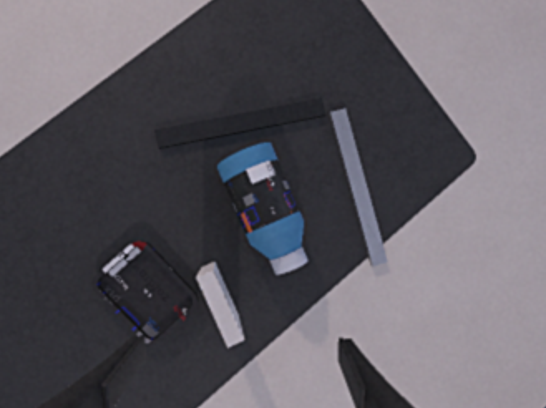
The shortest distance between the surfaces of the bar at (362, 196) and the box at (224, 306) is 13.4 cm.
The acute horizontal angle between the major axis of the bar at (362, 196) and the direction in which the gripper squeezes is 74 degrees.
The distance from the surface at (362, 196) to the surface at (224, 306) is 17.3 cm.
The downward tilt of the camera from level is 80 degrees.
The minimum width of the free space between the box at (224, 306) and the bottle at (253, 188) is 3.4 cm.
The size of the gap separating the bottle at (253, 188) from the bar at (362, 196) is 6.1 cm.
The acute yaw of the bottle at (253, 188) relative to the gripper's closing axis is 66 degrees.
